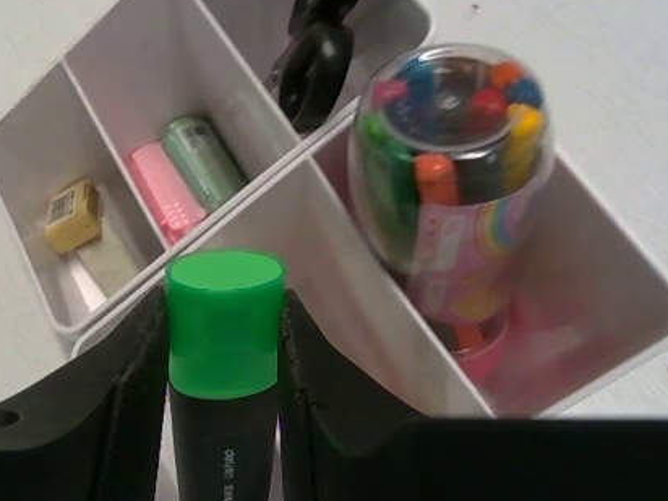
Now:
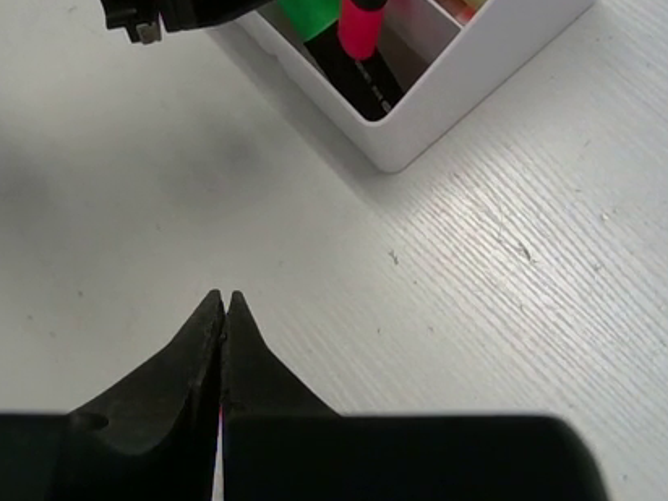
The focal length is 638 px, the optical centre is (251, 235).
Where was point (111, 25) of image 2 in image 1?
out of view
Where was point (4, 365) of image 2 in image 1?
out of view
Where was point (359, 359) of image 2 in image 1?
out of view
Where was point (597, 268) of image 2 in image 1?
out of view
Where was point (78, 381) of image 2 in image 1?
out of view
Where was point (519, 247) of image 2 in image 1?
out of view
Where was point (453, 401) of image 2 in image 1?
out of view
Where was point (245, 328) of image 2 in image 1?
on the gripper
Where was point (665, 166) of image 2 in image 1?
out of view
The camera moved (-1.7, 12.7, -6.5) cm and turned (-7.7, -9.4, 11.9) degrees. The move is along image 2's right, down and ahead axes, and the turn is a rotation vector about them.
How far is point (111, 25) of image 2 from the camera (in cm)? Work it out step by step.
Same point in image 1: out of view, so can't triangulate
Depth ~ 19.7 cm
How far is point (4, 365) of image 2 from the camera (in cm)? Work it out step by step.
Same point in image 1: out of view, so can't triangulate
Depth ~ 37.0 cm
